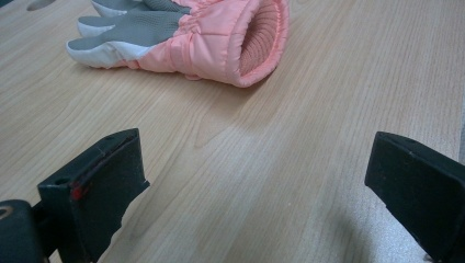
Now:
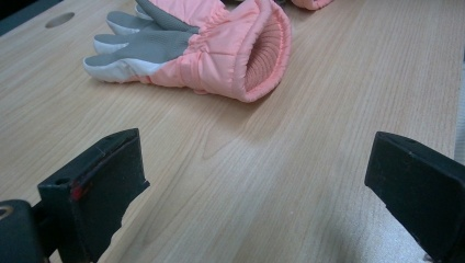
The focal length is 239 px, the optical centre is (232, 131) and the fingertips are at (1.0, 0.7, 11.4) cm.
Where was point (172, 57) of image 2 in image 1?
[161, 39]
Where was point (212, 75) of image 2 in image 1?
[204, 57]
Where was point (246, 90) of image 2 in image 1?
[240, 74]
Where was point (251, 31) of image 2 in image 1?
[246, 9]
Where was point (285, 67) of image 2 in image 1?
[282, 51]
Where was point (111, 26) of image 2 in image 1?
[96, 8]
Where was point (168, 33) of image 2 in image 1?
[157, 14]
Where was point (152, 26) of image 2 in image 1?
[141, 7]
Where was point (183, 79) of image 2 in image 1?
[174, 63]
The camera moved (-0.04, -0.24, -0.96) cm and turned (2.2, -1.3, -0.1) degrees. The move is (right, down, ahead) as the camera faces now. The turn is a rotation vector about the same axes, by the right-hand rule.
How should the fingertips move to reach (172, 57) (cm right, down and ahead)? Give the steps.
Match in image 1: (161, 39)
Lens distortion: small
Without the rotation = (161, 39) rotated by (-2.2, 1.3, 0.1) degrees = (168, 50)
Disparity in y = 50 − 57 = -7 px, too small to triangulate
Estimated depth ≈ 18.9 cm
Right of the camera = (x − centre x) × depth / focal length = (172 − 232) × 18.9 / 239 = -4.7 cm
Down from the camera = (y − centre y) × depth / focal length = (57 − 131) × 18.9 / 239 = -5.9 cm
Offset = (right, down, depth) − fingertips = (-4.7, -5.9, 18.9) − (1.0, 0.7, 11.4) = (-5.7, -6.6, 7.5) cm
Between the fingers? no
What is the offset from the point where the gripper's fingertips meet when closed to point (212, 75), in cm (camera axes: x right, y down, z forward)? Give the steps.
Match in image 1: (204, 57)
Lens distortion: small
Without the rotation = (204, 57) rotated by (-2.2, 1.3, 0.1) degrees = (210, 67)
Disparity in y = 67 − 75 = -8 px, too small to triangulate
Estimated depth ≈ 16.5 cm
Right of the camera = (x − centre x) × depth / focal length = (212 − 232) × 16.5 / 239 = -1.4 cm
Down from the camera = (y − centre y) × depth / focal length = (75 − 131) × 16.5 / 239 = -3.9 cm
Offset = (right, down, depth) − fingertips = (-1.4, -3.9, 16.5) − (1.0, 0.7, 11.4) = (-2.4, -4.6, 5.1) cm
Between the fingers? no
